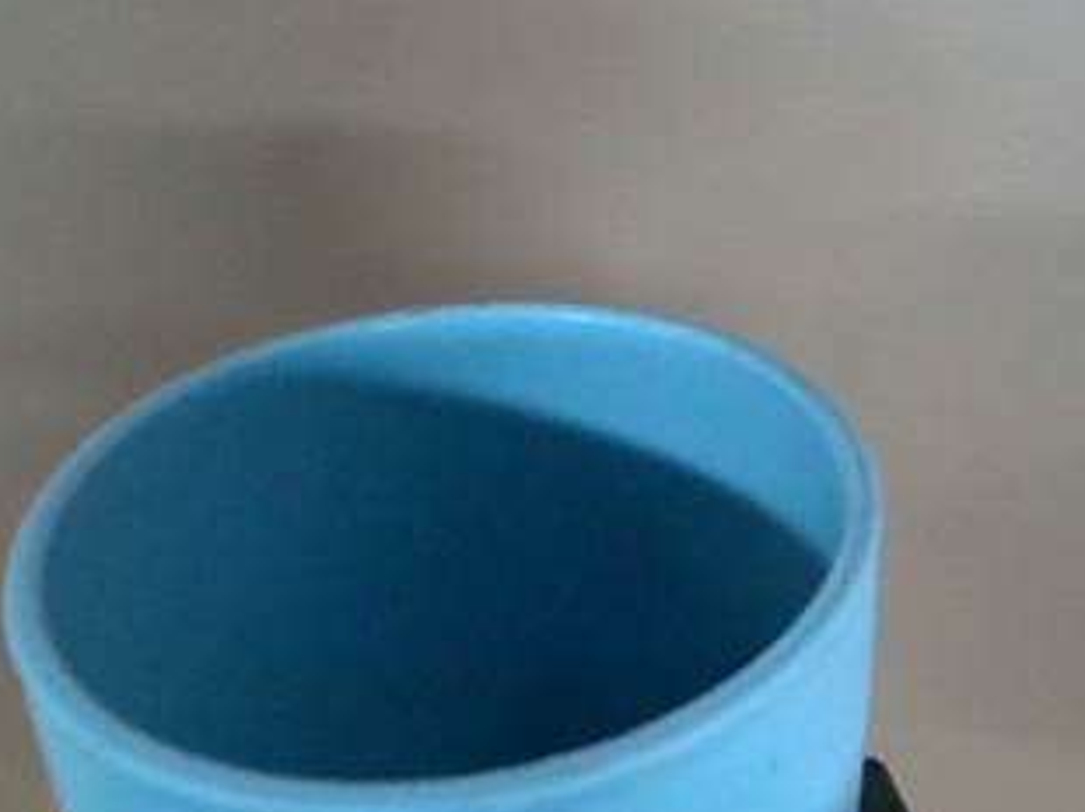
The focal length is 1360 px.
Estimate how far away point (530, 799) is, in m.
0.10
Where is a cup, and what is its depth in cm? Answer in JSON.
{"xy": [435, 635], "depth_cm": 16.7}
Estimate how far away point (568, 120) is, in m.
0.25
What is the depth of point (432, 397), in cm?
15.6
